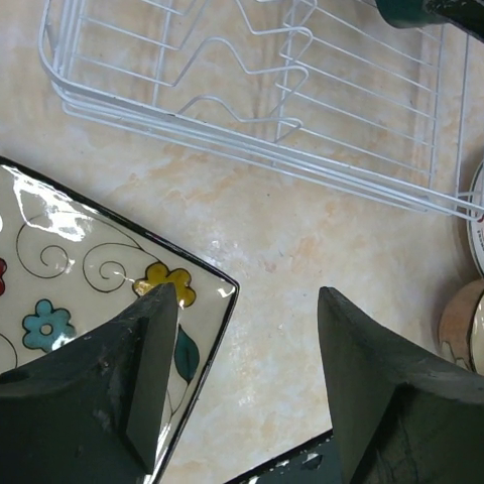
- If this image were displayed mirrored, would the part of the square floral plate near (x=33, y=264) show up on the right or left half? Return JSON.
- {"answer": "right"}
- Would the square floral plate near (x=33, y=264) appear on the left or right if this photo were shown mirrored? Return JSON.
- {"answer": "right"}
